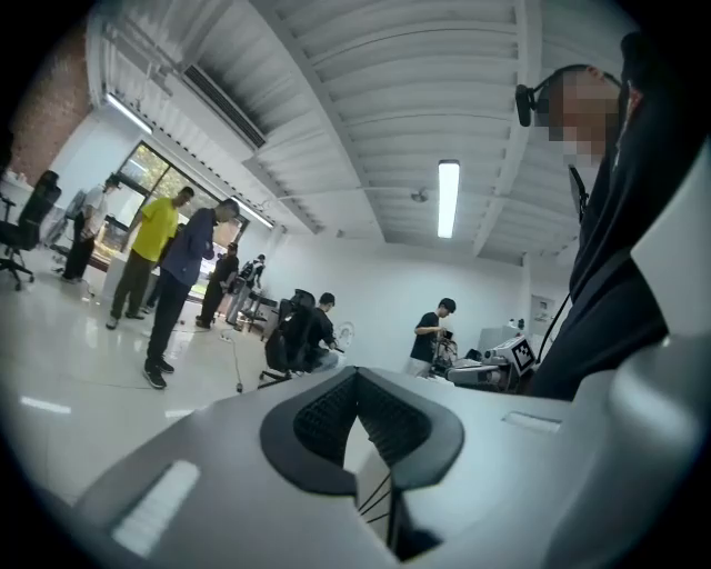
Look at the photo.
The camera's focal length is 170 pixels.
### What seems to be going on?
People standing and working around equipment

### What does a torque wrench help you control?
How tightly a fastener is turned

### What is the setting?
A bright, white indoor workspace

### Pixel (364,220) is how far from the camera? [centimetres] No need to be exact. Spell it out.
Three hundred three centimetres.

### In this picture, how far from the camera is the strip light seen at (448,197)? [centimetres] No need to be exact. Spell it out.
One hundred forty-four centimetres.

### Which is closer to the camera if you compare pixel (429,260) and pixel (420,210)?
Pixel (420,210).

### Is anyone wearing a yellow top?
Yes, one person is

